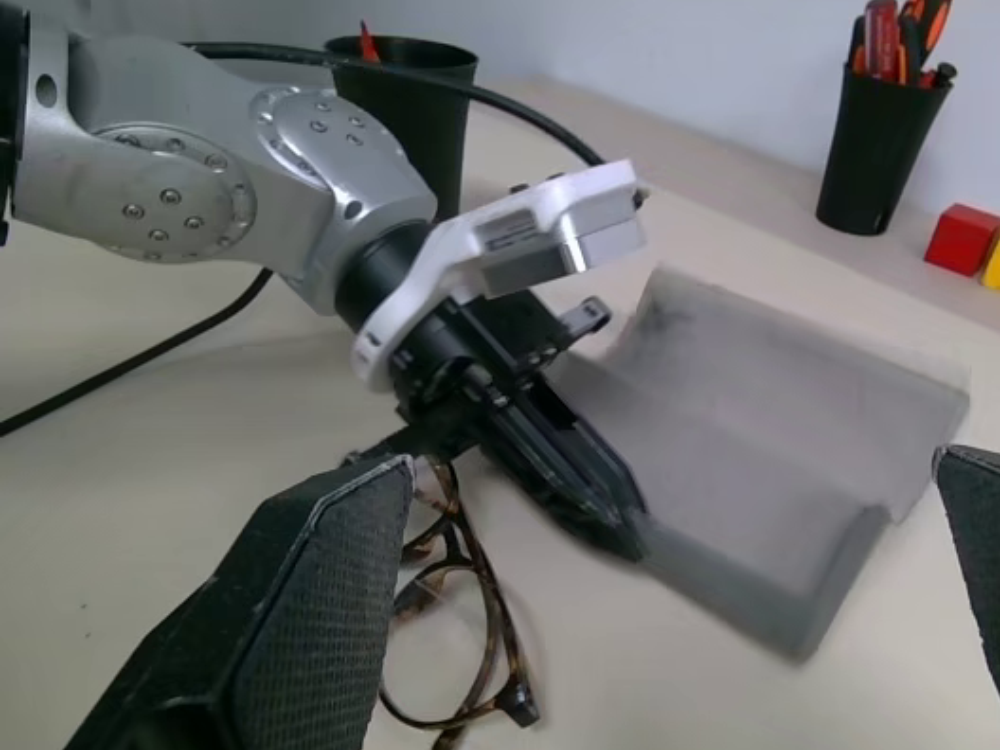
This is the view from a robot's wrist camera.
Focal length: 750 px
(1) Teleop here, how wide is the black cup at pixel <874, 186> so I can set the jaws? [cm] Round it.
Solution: around 6 centimeters
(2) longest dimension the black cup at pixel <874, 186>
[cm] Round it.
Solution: around 11 centimeters
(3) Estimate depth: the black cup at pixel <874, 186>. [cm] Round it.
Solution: around 57 centimeters
